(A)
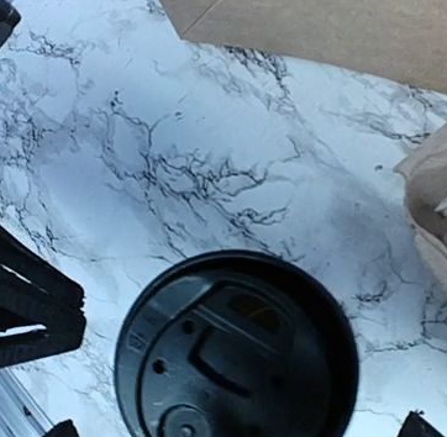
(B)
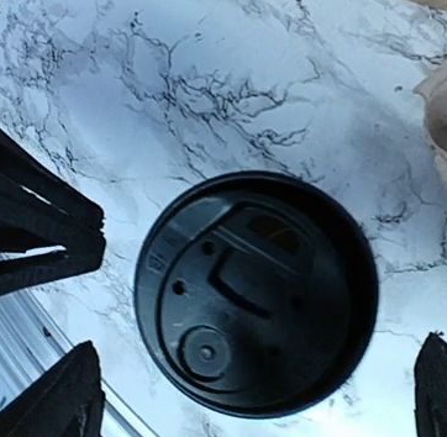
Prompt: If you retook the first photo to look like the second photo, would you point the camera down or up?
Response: down

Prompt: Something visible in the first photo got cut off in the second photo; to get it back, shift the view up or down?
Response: up

